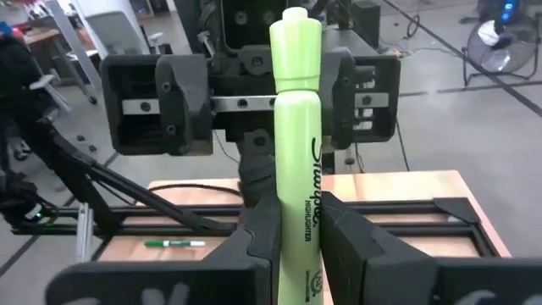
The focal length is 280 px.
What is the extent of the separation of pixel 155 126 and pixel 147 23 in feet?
16.224

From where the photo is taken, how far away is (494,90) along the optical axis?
2.496 m

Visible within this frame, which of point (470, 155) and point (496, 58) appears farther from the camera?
point (496, 58)

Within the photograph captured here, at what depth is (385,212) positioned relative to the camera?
1.762 ft

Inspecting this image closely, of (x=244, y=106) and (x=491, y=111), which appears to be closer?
(x=244, y=106)

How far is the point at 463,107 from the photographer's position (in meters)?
2.356

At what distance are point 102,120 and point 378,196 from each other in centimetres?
339.5

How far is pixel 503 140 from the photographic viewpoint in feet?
6.367

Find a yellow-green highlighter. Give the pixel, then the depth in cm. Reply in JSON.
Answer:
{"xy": [295, 152], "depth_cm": 8.9}

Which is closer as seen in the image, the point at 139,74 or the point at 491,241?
the point at 139,74

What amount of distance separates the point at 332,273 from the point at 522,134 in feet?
8.528

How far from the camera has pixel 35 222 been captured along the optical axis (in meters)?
0.653

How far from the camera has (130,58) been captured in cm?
16.1

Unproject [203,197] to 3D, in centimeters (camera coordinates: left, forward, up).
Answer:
(16.3, 65.7, -10.6)

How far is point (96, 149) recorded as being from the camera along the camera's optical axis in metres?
2.605

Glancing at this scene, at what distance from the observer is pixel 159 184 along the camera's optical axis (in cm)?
73.7

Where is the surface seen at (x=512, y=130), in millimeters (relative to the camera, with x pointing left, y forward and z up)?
(-1785, 2008, 166)

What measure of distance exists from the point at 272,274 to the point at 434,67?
11.903 ft
